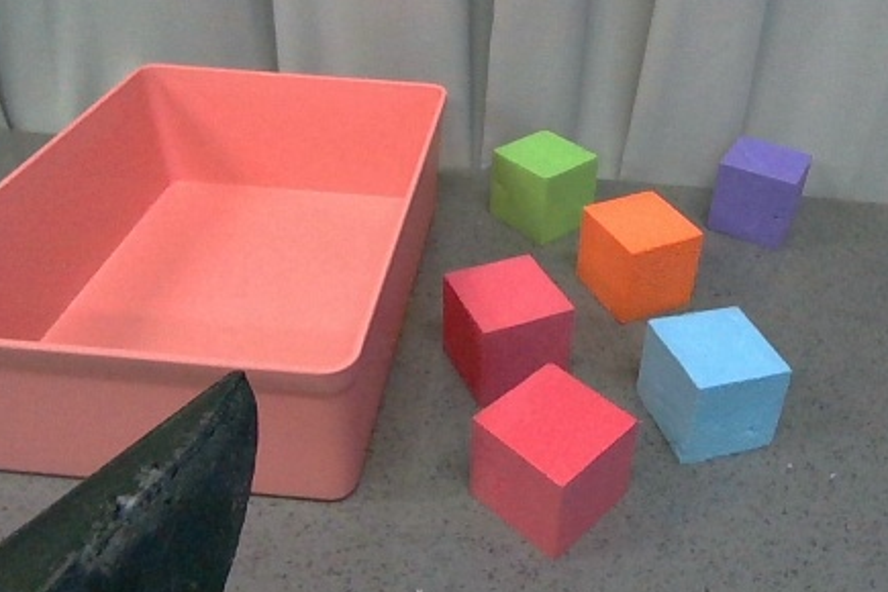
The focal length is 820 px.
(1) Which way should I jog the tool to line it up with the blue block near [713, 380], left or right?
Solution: Pretty sure it's right.
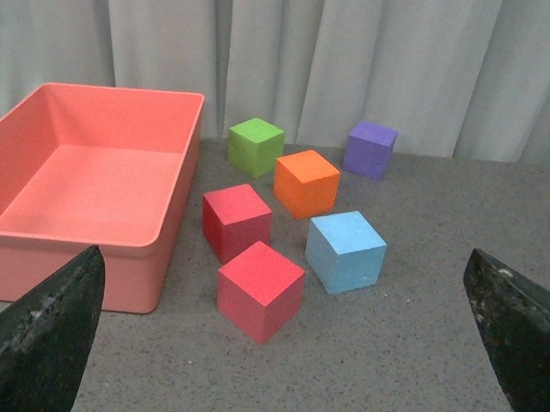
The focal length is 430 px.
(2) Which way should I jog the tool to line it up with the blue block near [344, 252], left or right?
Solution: Pretty sure it's right.
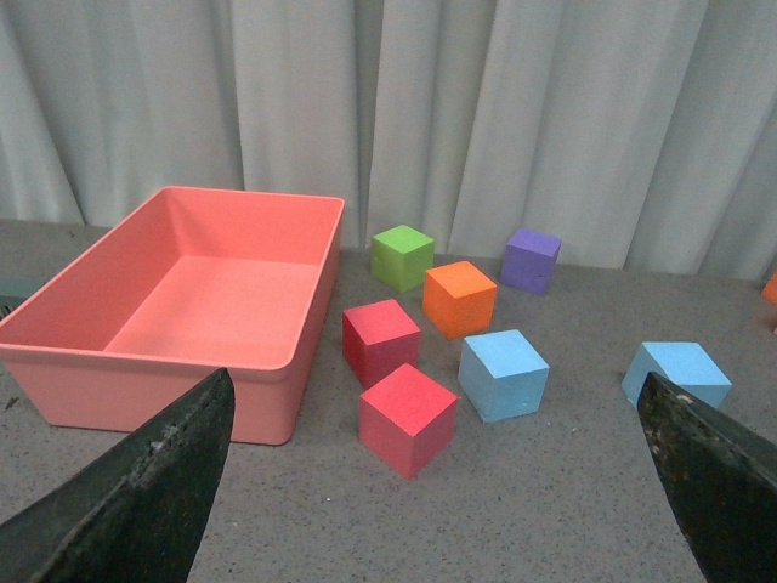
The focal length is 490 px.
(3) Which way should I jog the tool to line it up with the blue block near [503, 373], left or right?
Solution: Pretty sure it's right.
